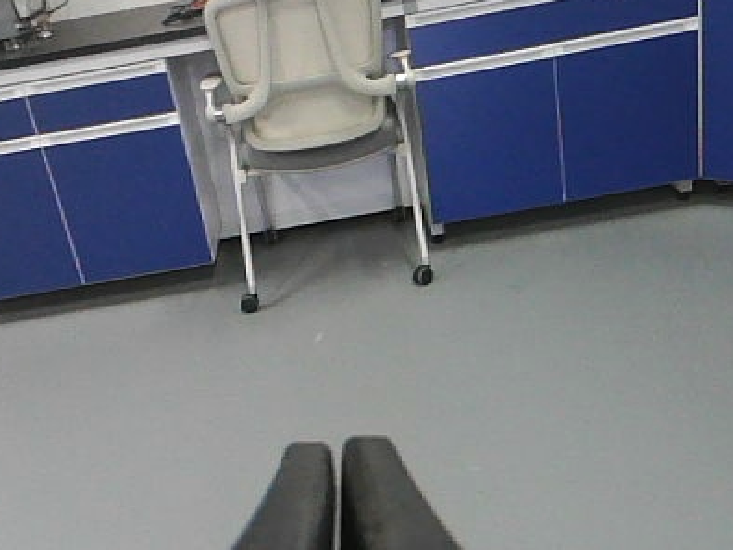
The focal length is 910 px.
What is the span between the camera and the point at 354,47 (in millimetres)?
2276

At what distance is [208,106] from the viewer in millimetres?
2373

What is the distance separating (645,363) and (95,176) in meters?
1.53

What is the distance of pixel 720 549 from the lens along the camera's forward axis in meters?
1.41

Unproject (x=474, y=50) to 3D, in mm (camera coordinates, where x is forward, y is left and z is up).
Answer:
(2480, -291, 604)

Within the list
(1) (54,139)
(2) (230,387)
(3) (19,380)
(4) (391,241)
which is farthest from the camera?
(4) (391,241)

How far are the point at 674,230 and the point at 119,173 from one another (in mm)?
1526

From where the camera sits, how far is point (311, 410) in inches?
76.70

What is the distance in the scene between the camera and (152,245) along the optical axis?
2.63 meters

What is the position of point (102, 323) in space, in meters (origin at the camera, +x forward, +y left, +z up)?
(2.559, 0.742, -0.135)

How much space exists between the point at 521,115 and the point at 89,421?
1403mm

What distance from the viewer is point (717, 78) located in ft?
8.32

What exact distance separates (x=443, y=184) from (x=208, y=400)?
98.0 centimetres

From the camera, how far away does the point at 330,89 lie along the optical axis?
2321 mm

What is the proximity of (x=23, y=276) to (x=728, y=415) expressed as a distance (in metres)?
1.91

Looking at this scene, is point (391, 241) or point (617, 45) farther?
point (391, 241)

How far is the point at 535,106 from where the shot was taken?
8.395 feet

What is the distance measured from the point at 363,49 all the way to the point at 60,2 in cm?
125.0

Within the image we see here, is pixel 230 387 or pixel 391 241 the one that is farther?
pixel 391 241

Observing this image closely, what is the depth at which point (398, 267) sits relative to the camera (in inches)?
102.07

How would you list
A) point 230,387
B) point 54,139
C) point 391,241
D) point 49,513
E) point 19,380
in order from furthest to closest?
point 391,241 → point 54,139 → point 19,380 → point 230,387 → point 49,513

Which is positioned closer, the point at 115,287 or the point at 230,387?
the point at 230,387

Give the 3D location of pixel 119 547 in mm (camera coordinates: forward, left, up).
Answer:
(1612, 436, -480)
